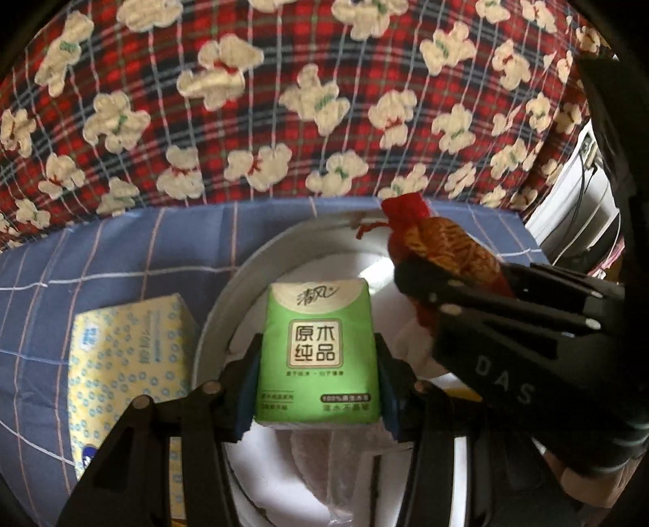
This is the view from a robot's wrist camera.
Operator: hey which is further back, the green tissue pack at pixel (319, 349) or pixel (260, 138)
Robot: pixel (260, 138)
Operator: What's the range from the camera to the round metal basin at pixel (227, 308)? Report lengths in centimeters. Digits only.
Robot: 13.5
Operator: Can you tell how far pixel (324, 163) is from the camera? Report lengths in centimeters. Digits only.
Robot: 27.3
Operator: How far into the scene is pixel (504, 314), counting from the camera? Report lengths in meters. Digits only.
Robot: 0.066
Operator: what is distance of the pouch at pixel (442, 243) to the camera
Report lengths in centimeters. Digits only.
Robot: 11.5
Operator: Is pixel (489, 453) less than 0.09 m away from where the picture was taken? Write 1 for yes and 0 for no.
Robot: 1
